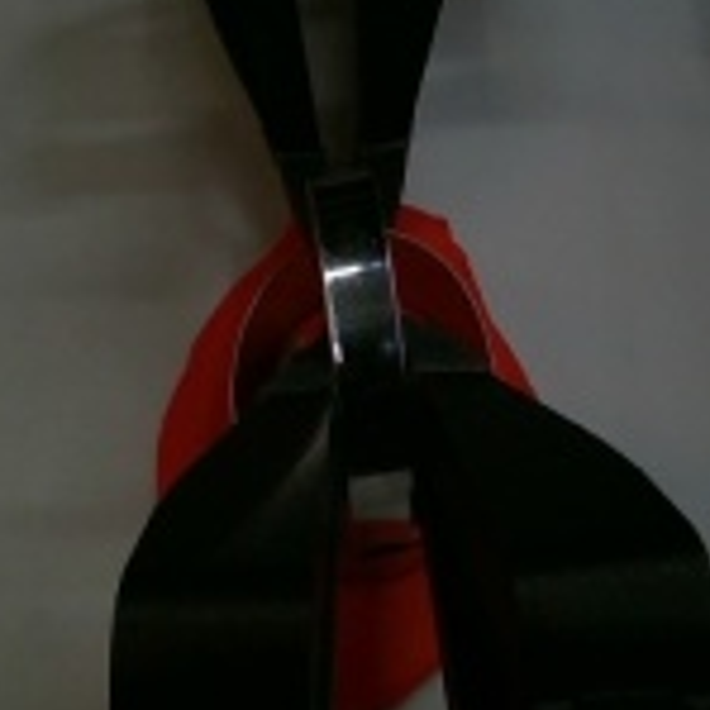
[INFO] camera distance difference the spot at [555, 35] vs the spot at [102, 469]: 0.032 m.
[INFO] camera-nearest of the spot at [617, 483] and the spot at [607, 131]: The spot at [617, 483].
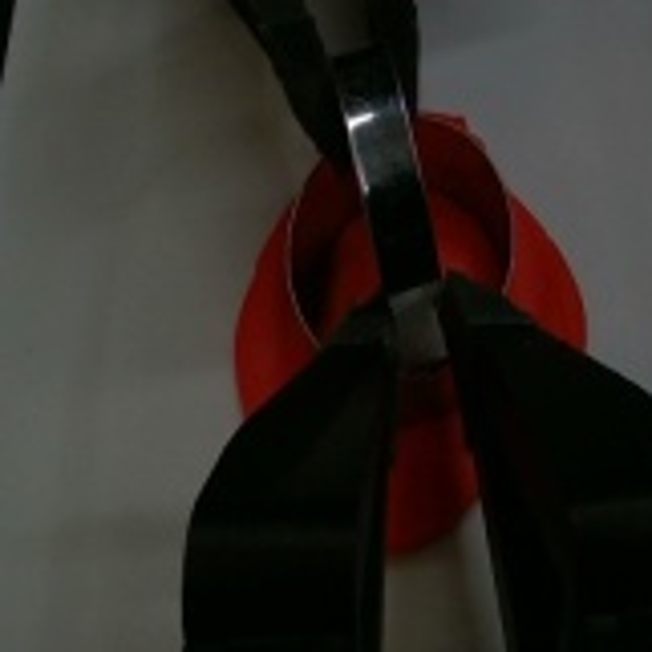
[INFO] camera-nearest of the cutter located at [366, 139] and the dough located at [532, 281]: The cutter.
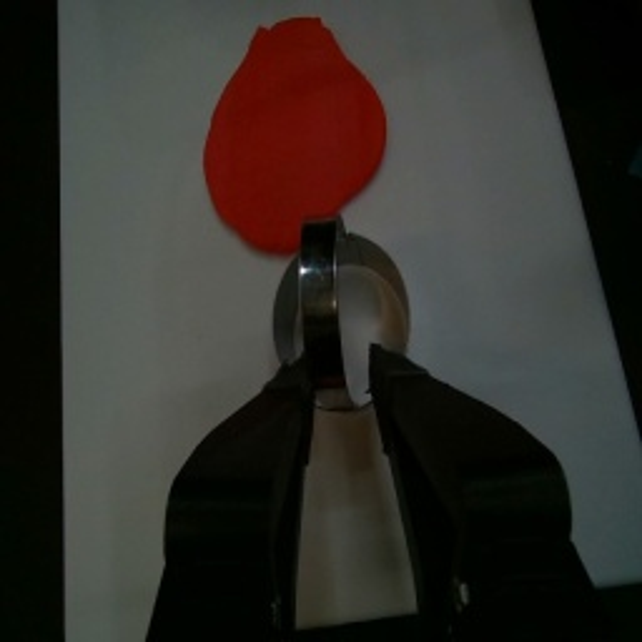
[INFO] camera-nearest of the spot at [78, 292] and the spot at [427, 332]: The spot at [427, 332].
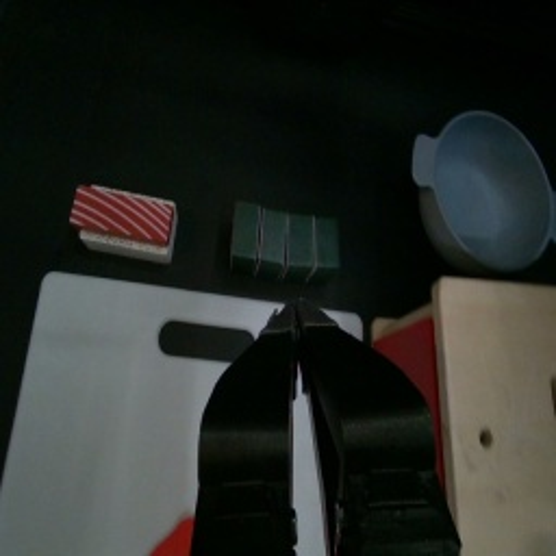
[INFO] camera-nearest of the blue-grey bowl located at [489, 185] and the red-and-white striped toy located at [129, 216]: The red-and-white striped toy.
